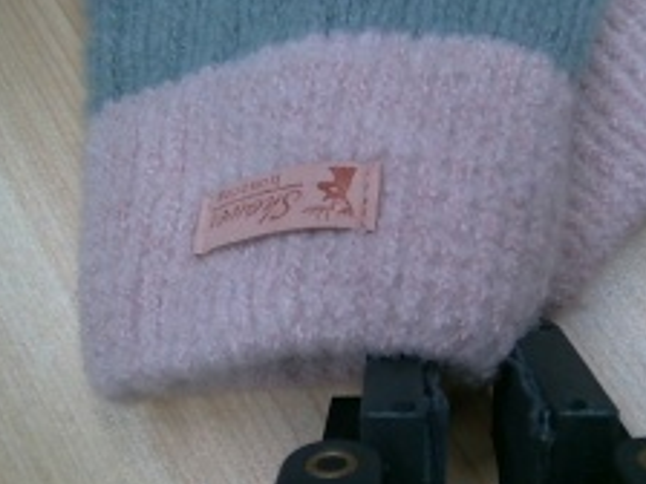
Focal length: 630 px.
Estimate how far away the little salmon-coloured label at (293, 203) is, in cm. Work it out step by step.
Real size ≈ 2.7 cm
Endpoints: (201, 217), (378, 192)
Apparent size = √((378 − 201)² + (217 − 192)²) = 179 px
Depth = focal length × real size ÷ apparent size = 630 × 2.7 ÷ 179 = 9.5 cm
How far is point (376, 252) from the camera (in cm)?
7.9
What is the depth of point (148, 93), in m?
0.094
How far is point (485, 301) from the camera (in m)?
0.081
